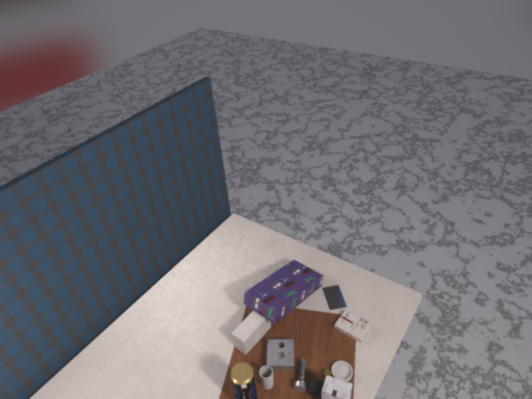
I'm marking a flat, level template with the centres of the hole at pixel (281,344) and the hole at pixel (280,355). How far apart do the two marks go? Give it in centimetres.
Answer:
3.0
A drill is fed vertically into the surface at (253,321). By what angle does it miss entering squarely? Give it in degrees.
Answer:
0
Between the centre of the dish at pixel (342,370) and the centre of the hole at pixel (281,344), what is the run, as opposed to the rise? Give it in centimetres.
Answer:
16.8
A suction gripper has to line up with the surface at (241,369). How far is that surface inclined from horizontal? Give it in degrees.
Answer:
0
